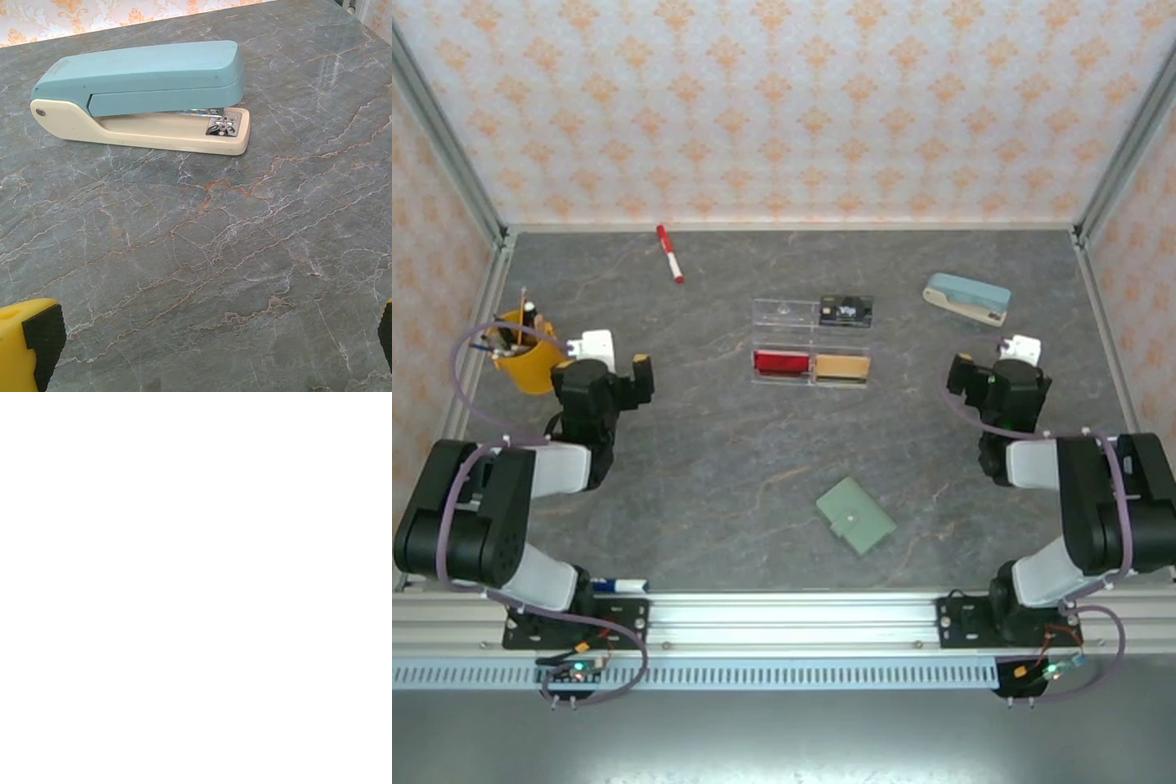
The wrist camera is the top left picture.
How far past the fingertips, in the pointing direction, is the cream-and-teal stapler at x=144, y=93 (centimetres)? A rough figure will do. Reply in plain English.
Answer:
About 14 centimeters along the axis.
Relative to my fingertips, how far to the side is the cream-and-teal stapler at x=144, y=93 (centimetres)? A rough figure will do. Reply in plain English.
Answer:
I'd say 5 centimeters left.
